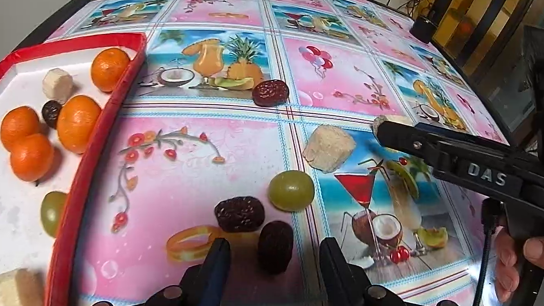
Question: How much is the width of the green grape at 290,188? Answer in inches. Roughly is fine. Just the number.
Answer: 1

